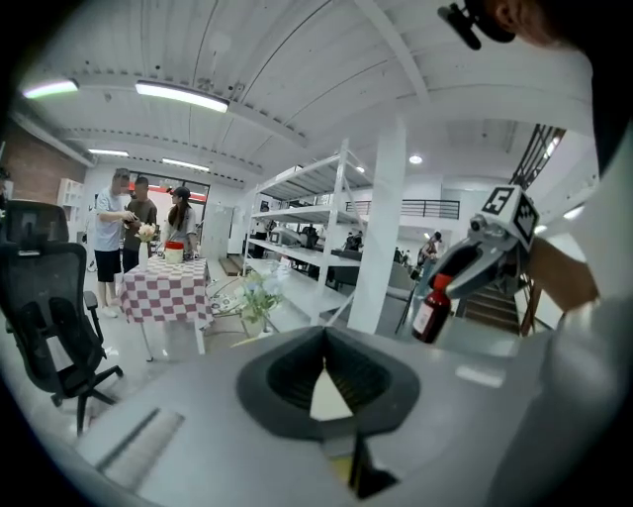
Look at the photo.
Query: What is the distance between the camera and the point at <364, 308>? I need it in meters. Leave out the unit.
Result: 1.32
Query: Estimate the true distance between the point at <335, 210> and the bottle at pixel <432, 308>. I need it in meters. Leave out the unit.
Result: 0.97
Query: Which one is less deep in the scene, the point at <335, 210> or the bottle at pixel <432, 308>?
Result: bottle at pixel <432, 308>
